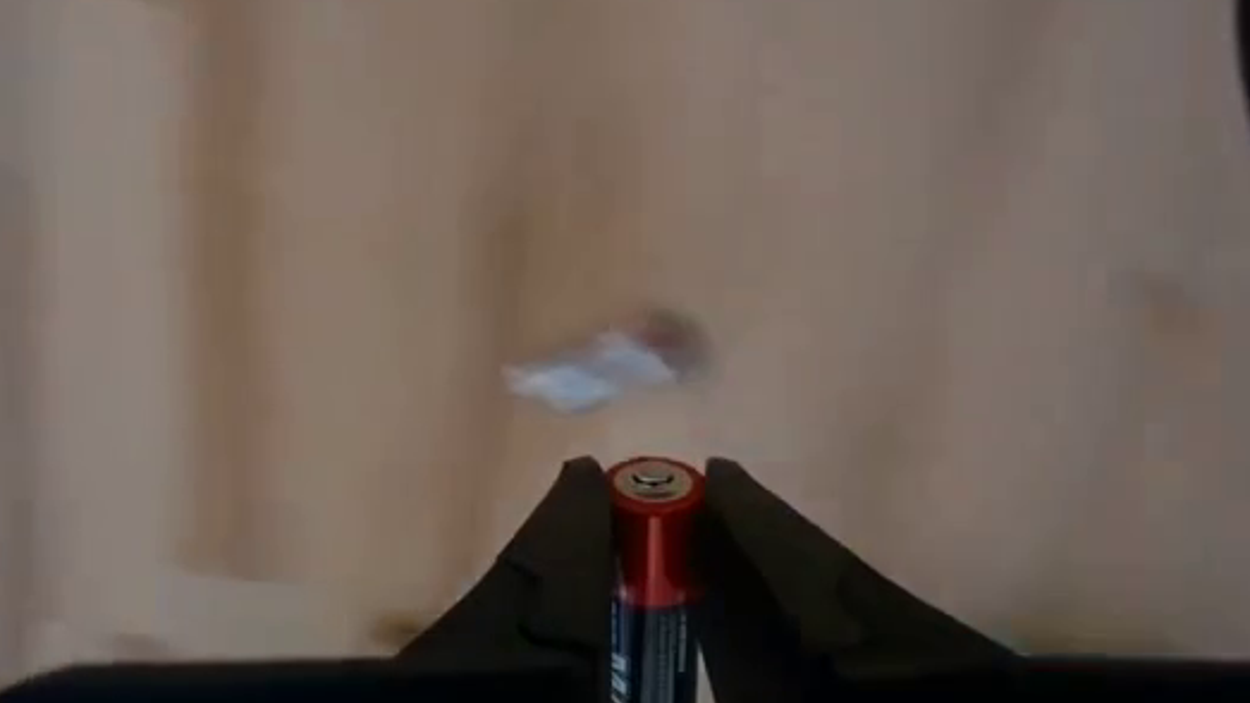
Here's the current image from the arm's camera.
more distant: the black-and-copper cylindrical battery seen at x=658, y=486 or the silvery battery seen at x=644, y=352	silvery battery
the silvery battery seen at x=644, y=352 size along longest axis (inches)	2.2
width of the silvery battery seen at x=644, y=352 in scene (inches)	0.8
